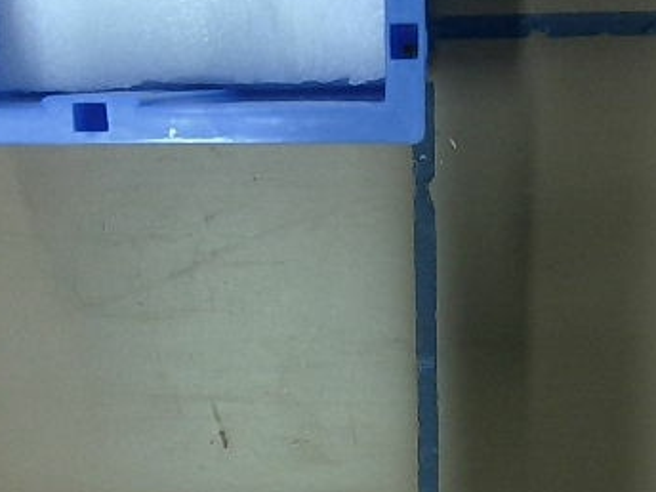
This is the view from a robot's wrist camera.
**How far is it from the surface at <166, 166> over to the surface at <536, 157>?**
0.169 m

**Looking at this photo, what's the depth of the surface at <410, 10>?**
0.261 m

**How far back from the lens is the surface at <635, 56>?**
0.384 m

